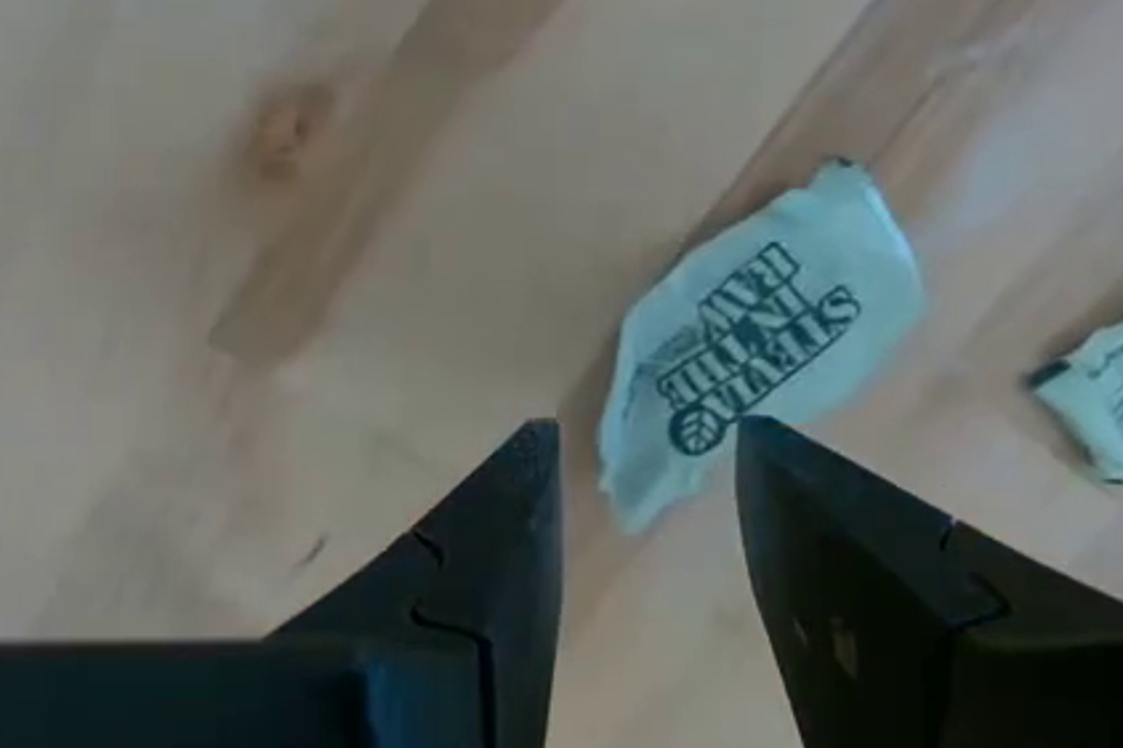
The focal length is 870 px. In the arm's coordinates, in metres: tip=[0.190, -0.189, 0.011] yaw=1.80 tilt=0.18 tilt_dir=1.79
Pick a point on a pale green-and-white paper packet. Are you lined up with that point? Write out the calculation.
Pale green-and-white paper packet: pixel (765, 328)
Going straight down, the gripper lands at: (618, 396)
Error right in the image ≈ 0.020 m
Error up in the image ≈ 0.010 m
Image right, in the arm's axes = (cos(yaw), sin(yaw)) = (cos(1.80), sin(1.80)) = (-0.227, 0.974)
Image up, in the arm's axes = (-sin(yaw), cos(yaw)) = (-0.974, -0.227)
Move = error right × image right + error up × image up = 0.020 × (-0.227, 0.974) + 0.010 × (-0.974, -0.227) = (-0.014, 0.017) m
Target = tip + move = (0.190, -0.189) + (-0.014, 0.017) = (0.176, -0.172) m
Length of the move = √((-0.014)² + 0.017²) = 0.022 m
Lined up (within 0.02 m)? 0.022 ≥ 0.02, so no
